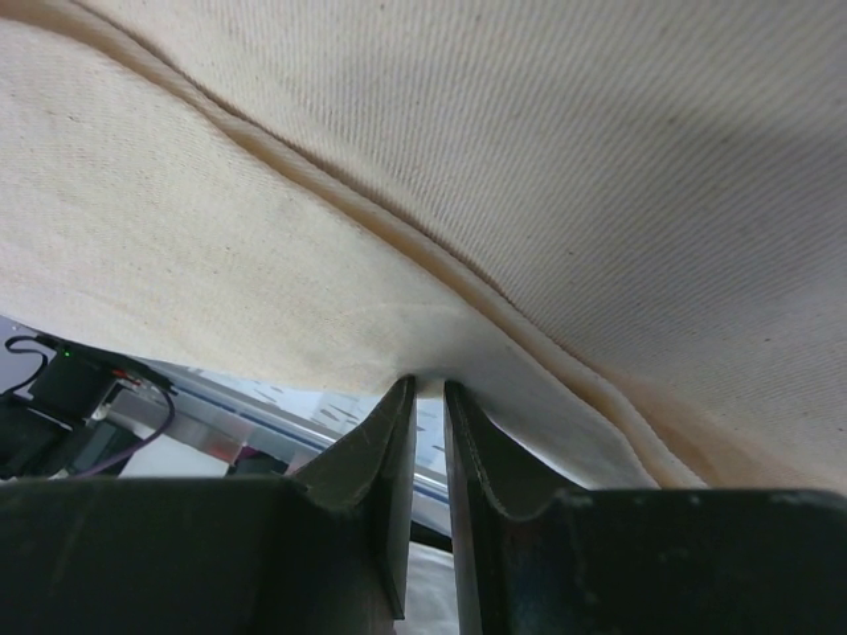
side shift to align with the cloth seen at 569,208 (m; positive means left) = -0.02
